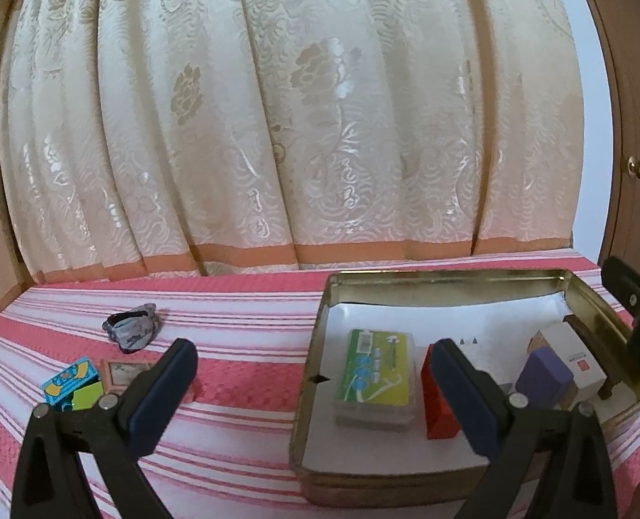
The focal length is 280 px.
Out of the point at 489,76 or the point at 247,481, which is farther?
the point at 489,76

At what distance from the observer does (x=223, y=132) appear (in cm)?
30.6

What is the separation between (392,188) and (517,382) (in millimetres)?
272

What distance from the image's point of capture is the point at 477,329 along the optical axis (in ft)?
0.78

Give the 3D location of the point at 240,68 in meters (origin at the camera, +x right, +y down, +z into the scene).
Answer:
(-0.093, -0.228, 0.270)

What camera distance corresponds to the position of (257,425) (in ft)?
0.57

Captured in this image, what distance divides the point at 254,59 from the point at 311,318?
1.056 ft

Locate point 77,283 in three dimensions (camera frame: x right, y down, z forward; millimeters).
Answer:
(-468, 46, 392)

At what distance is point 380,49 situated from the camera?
0.27 m

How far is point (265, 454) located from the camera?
0.495ft

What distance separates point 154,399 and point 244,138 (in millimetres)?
310

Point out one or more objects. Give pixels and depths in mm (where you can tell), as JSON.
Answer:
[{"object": "green card case", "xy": [378, 372], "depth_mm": 173}, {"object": "red box", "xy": [436, 411], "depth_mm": 142}, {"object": "striped cloth", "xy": [238, 305], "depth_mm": 323}, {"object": "grey stone", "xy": [130, 327], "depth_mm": 237}, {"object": "blue-green carton", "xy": [73, 381]}]

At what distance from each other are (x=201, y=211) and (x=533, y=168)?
1.676ft

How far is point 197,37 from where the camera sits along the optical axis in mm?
245

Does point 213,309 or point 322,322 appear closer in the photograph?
point 322,322

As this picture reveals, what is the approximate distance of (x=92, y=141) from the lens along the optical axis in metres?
0.28

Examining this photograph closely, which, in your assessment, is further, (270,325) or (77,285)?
(77,285)

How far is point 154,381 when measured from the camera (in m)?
0.07
